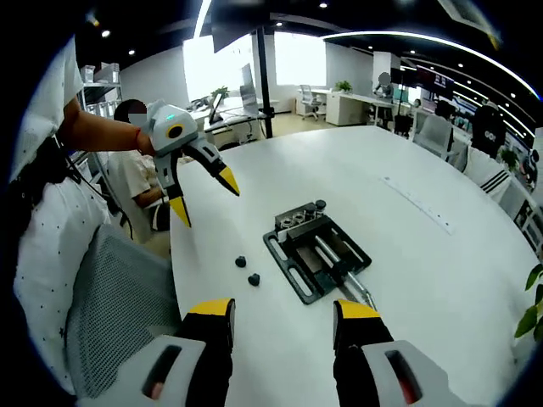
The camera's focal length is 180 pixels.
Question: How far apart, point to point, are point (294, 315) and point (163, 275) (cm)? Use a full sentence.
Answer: The distance separating point (294, 315) and point (163, 275) is roughly 24.6 centimetres.

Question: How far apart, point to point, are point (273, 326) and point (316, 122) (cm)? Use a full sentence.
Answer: The distance separating point (273, 326) and point (316, 122) is roughly 434.8 centimetres.

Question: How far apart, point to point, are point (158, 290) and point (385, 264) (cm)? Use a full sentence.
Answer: The distance separating point (158, 290) and point (385, 264) is roughly 40.1 centimetres.

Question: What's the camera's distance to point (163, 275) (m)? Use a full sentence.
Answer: The z-distance from the camera to point (163, 275) is 0.273 metres.

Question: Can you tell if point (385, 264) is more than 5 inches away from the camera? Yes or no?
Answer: yes

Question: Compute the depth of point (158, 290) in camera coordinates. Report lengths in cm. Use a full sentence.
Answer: Point (158, 290) appears at a camera distance of 23.9 centimetres.

